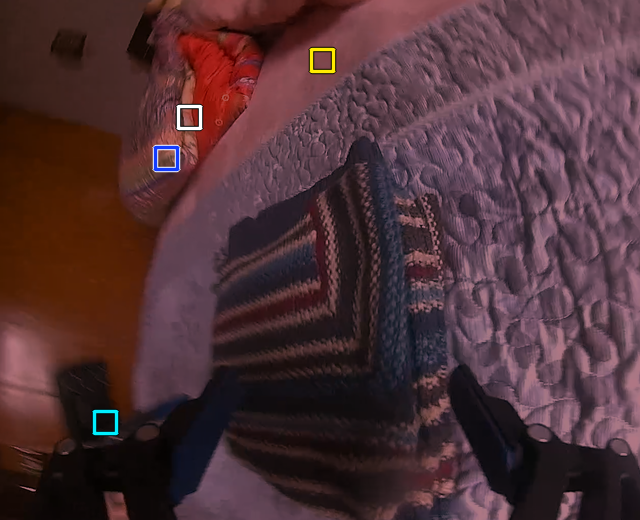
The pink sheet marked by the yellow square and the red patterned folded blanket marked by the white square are 397mm apart.
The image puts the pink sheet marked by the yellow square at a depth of 457mm.
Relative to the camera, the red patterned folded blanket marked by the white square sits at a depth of 683mm.
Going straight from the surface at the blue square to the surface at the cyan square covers 586mm.
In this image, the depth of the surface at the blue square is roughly 654mm.
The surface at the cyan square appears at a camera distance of 262mm.
